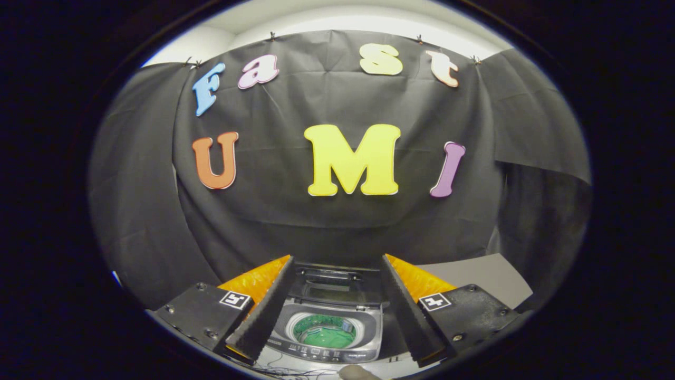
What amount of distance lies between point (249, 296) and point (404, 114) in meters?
0.682

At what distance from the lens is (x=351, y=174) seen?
62.4 centimetres

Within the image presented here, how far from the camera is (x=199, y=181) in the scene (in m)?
0.624

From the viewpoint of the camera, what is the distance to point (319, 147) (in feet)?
1.926

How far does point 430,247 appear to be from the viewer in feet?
2.434

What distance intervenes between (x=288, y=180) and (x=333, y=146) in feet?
0.735

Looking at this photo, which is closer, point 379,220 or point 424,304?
point 424,304

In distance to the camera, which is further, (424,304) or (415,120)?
(415,120)

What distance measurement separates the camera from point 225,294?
6.1 cm

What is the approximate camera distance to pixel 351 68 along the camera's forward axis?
47.1 cm

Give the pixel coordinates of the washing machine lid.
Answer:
[332,287]

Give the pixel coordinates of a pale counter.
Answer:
(485, 277)

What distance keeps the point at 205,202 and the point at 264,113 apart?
58.9 cm

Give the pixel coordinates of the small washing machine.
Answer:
[328, 327]

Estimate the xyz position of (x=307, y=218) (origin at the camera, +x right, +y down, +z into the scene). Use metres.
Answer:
(-0.146, 0.126, 0.689)

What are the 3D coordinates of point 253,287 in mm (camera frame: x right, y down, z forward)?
(-59, 73, 83)

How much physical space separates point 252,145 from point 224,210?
1.289 feet

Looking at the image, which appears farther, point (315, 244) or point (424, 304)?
point (315, 244)

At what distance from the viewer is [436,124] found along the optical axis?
552mm

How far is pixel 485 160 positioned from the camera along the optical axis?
0.567 metres
